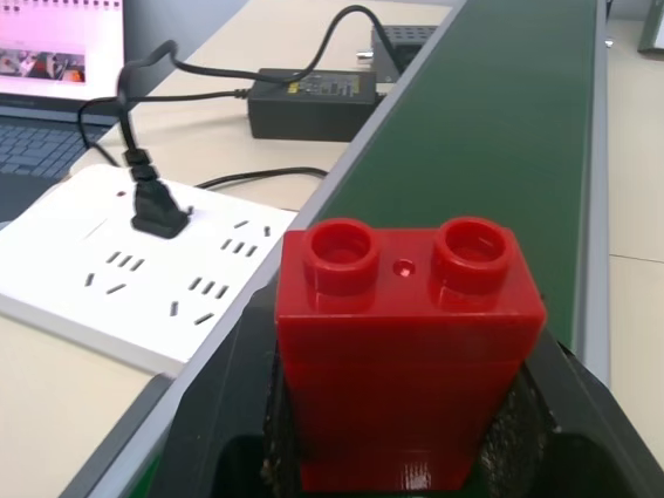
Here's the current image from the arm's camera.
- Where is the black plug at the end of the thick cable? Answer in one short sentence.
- It is plugged into the white power strip.
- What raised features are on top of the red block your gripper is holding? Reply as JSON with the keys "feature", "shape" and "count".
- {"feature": "studs", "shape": "round", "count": 2}
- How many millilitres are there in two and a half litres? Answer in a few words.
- 2,500 millilitres
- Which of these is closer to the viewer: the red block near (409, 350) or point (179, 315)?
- the red block near (409, 350)
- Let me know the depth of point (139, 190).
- approx. 21.3 cm
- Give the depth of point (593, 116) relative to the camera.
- approx. 20.6 cm
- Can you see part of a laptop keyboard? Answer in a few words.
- Yes, at the left edge.
